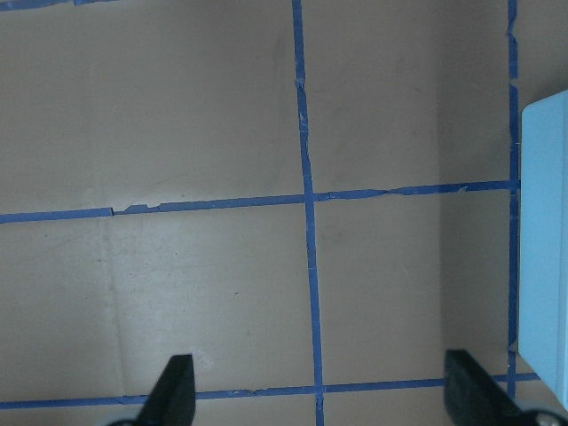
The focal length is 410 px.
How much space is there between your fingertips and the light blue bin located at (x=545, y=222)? 380 mm
